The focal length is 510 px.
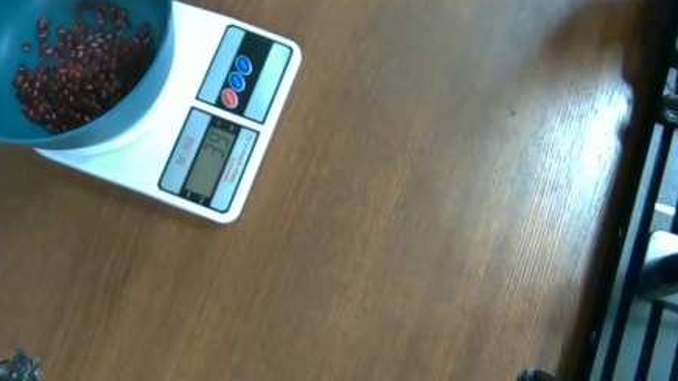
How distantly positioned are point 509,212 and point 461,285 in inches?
2.60

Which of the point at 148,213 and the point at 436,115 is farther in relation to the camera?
the point at 436,115

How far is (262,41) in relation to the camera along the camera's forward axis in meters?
0.39

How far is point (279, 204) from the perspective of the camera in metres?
0.38

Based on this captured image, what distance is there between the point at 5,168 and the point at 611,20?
0.50m

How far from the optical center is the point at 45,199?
0.37m

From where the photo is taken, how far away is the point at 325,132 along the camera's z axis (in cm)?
39.7

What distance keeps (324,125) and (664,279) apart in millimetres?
253

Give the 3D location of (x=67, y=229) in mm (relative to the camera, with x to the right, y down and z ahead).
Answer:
(-210, 30, 369)

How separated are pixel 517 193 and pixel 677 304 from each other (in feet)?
0.40

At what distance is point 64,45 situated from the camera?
363mm

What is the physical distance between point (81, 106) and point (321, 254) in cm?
20.5

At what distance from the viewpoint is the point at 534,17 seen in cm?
43.0

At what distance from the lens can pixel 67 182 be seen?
1.241 ft

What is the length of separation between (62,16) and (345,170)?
24.6cm

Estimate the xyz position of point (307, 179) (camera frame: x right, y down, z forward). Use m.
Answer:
(-0.025, -0.008, 0.387)

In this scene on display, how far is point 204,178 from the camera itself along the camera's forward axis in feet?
1.20

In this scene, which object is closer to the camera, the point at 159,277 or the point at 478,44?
the point at 159,277

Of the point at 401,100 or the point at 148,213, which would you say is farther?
the point at 401,100

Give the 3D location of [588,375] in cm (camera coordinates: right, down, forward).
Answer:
(16.2, 12.2, 34.3)

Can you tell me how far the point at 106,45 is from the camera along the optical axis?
1.194 ft
